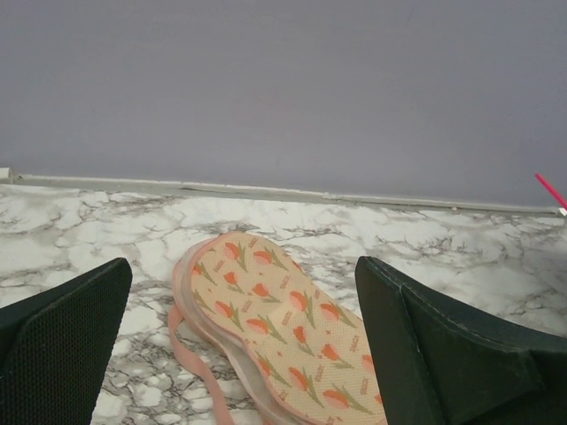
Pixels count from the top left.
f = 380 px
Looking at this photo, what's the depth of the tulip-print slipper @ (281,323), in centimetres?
47.1
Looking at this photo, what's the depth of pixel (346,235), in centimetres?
66.2
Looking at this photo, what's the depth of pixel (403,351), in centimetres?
10.5
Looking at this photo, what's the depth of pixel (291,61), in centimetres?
57.3
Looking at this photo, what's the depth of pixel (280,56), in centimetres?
56.5
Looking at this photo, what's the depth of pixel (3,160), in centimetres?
61.3
